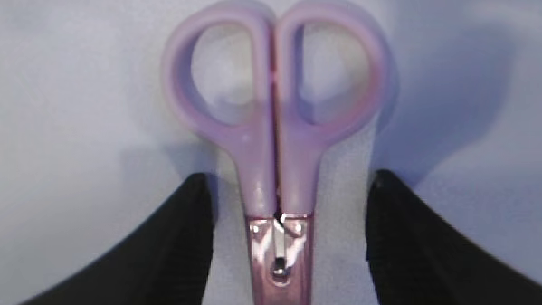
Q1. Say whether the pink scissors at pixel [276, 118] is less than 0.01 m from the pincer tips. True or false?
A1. false

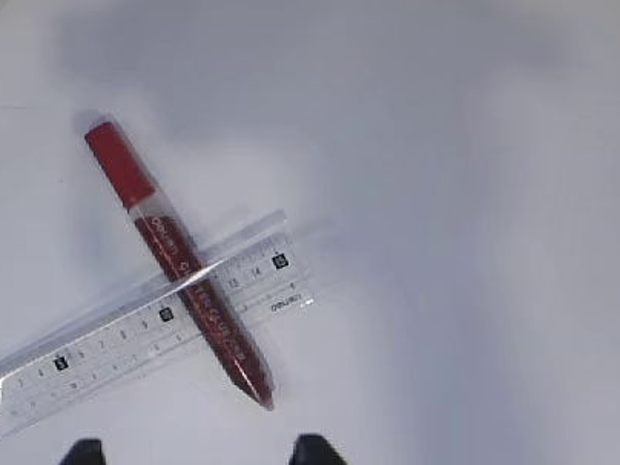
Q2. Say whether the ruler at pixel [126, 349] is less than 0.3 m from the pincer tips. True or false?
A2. true

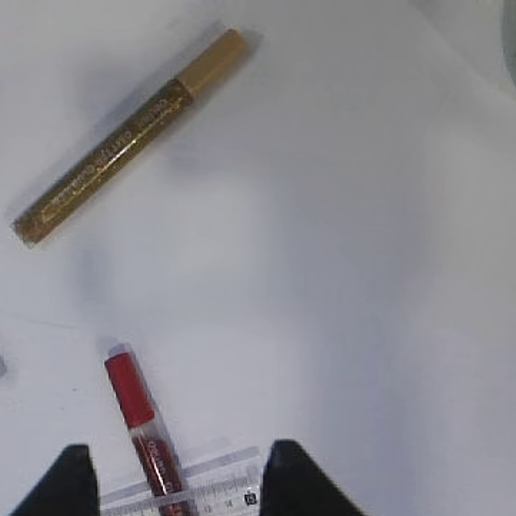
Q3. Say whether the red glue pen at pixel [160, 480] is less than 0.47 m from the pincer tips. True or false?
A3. true

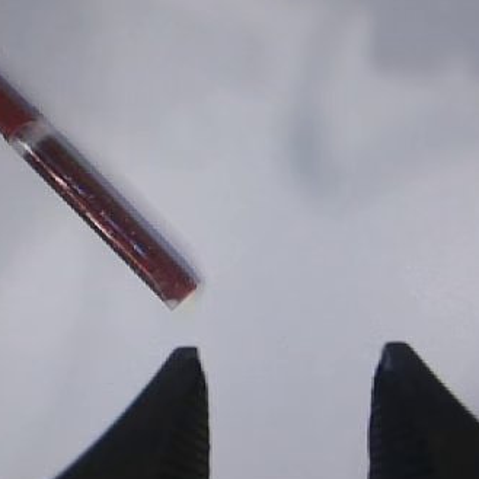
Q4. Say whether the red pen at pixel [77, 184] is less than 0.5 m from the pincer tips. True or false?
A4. true

